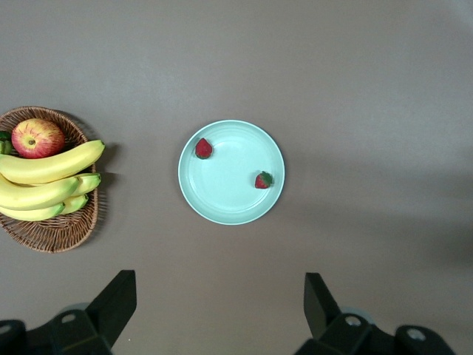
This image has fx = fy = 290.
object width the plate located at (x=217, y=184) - 19.8 centimetres.
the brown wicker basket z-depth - 57.5 centimetres.
